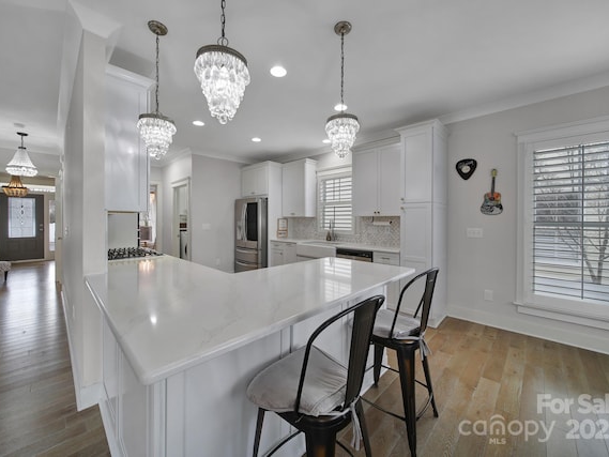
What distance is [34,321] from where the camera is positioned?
3343 millimetres

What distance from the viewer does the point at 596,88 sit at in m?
2.58

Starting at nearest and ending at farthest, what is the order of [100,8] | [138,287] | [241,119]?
[138,287] < [100,8] < [241,119]

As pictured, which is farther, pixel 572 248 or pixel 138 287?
pixel 572 248

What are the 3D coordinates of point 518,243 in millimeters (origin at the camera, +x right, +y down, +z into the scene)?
(2391, 167, 2976)

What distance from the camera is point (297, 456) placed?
1421 mm

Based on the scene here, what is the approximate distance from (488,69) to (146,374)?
3.28 m

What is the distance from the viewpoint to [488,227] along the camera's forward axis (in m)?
3.20

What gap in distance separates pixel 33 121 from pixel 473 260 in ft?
20.1

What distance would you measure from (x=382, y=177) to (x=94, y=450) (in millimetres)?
3828

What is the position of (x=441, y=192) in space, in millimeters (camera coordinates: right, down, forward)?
(1726, -458, 3357)

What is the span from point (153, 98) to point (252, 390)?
3261 mm

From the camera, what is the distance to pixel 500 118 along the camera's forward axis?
122 inches

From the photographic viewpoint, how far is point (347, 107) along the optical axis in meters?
3.26

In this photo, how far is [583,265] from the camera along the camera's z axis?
8.62 ft

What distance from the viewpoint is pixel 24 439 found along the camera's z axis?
1571 millimetres

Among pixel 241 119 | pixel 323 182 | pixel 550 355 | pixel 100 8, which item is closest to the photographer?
pixel 100 8

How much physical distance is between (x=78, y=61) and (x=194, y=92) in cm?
103

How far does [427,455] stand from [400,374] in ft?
1.51

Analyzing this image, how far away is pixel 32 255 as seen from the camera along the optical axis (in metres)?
8.42

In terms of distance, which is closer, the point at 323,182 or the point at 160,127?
the point at 160,127

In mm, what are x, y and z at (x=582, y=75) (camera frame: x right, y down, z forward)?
(2654, -1459, 2540)

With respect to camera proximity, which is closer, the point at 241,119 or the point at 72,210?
the point at 72,210
